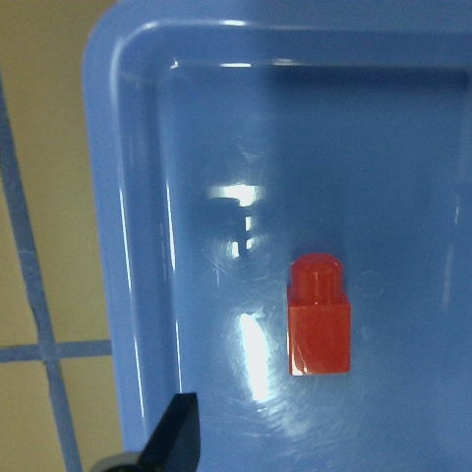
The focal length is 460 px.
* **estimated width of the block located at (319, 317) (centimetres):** 3
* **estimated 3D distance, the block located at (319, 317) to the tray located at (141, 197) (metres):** 0.11
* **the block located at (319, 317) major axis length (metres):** 0.06
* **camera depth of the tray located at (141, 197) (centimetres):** 23
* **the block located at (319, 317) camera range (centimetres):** 23
